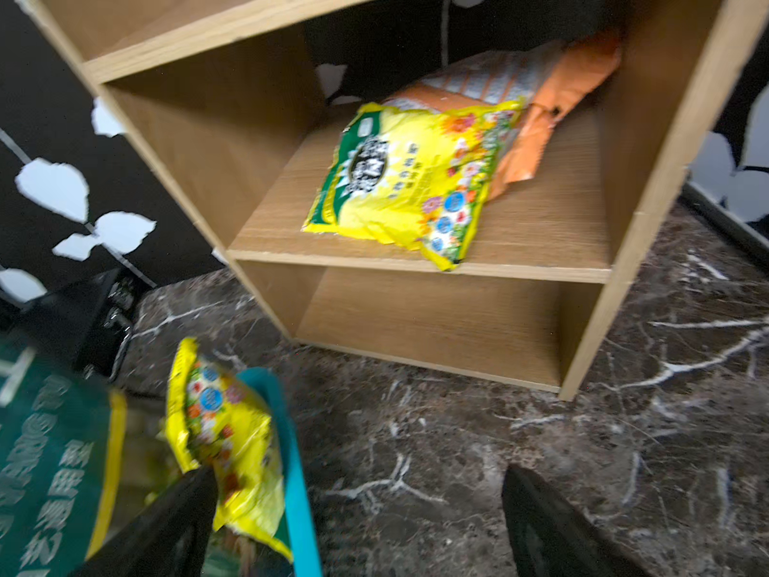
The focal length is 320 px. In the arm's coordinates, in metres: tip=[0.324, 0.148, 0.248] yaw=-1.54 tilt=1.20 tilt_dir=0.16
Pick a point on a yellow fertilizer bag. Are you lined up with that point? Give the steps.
Yellow fertilizer bag: at (405, 189)
Going straight down, the gripper lands at: (447, 557)
Error right in the picture ~ 0.025 m (as if seen from straight overhead; perspective puts the point's pixel left of the landing spot)
Error up in the picture ~ 0.187 m
Picture right, in the arm's axes = (cos(yaw), sin(yaw)) = (cos(-1.54), sin(-1.54)) = (0.031, -1.000)
Picture up, in the arm's axes = (-sin(yaw), cos(yaw)) = (1.000, 0.031)
Move = error right * picture right + error up * picture up = 0.025 * (0.031, -1.000) + 0.187 * (1.000, 0.031) = (0.188, -0.019) m
New position = tip + move = (0.324, 0.148) + (0.188, -0.019) = (0.512, 0.129) m
Length of the move = sqrt(0.188**2 + (-0.019)**2) = 0.189 m
Lined up (within 0.02 m)? 0.189 >= 0.02, so no
